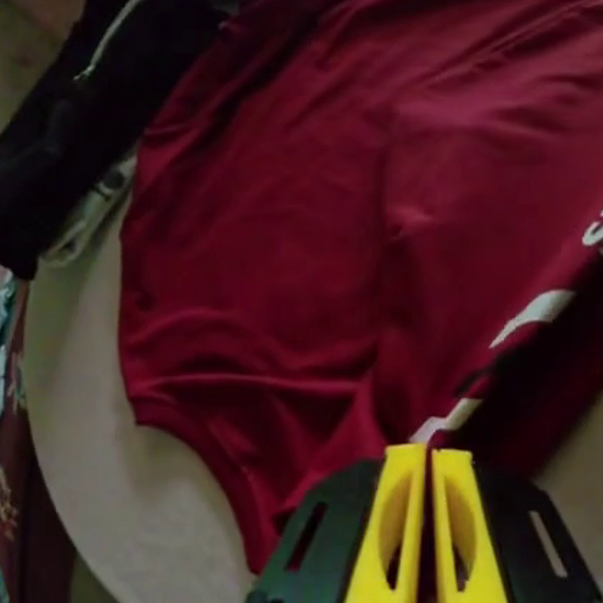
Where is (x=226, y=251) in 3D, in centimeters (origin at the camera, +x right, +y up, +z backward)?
(-6.4, 4.3, -35.6)

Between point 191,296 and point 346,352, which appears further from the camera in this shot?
point 191,296

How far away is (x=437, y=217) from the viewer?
23.6cm

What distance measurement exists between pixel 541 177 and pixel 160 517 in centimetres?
39.9

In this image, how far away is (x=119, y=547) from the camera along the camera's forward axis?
360 mm

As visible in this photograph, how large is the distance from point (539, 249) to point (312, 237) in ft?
0.53

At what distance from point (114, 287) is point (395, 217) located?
1.187 feet

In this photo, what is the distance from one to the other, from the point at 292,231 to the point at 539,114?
19.4cm

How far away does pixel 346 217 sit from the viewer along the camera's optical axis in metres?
0.30

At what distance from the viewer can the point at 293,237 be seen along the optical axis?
32.2 cm

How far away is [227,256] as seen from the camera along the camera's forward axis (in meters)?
0.35

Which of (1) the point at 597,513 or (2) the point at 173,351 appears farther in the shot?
(2) the point at 173,351

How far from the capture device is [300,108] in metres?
0.39

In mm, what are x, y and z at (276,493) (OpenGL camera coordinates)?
(-22, -127, -259)

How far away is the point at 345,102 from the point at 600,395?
309 mm

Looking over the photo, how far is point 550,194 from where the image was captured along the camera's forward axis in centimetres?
21.3

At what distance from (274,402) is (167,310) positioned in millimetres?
162

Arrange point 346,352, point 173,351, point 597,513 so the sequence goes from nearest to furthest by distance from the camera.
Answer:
point 597,513 → point 346,352 → point 173,351

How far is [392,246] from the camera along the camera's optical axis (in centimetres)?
25.2

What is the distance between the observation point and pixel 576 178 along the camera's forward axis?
208mm

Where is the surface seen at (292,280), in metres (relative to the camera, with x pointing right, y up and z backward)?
(-0.007, 0.015, -0.309)

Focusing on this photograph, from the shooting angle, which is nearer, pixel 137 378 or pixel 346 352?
pixel 346 352

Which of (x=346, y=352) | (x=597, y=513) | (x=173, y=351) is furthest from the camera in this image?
(x=173, y=351)
